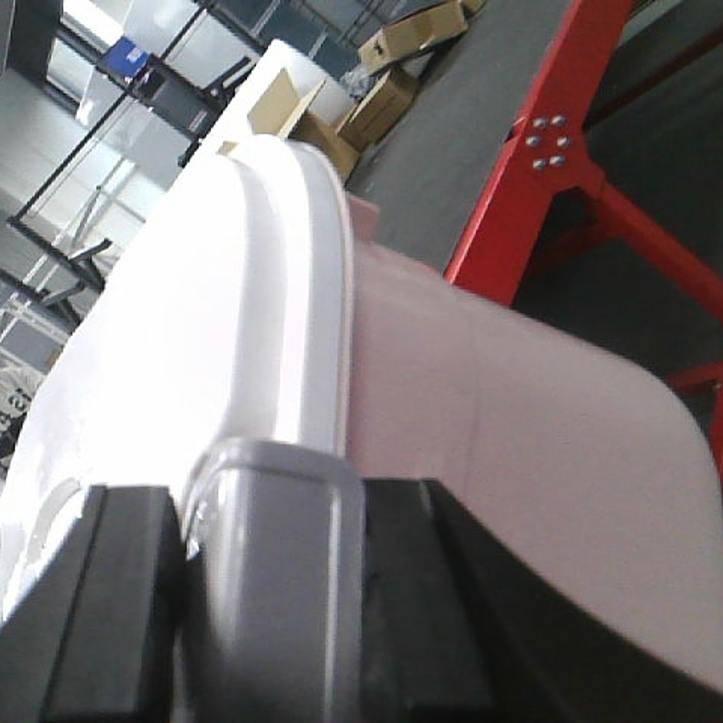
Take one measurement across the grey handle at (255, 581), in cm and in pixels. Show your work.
Actual size ≈ 2.2 cm
Endpoints: (187, 580), (360, 584)
Apparent size = sqrt((360 - 187)^2 + (584 - 580)^2) = 173 px
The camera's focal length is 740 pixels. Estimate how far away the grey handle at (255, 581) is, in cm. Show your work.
Distance = focal length * actual size / apparent size = 740 * 2.2 / 173 = 9.4 cm
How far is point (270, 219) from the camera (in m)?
0.153
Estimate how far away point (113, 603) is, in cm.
8.1
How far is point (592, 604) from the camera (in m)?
0.151
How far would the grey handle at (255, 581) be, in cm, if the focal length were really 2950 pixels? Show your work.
Distance = focal length * actual size / apparent size = 2950 * 2.2 / 173 = 37.5 cm
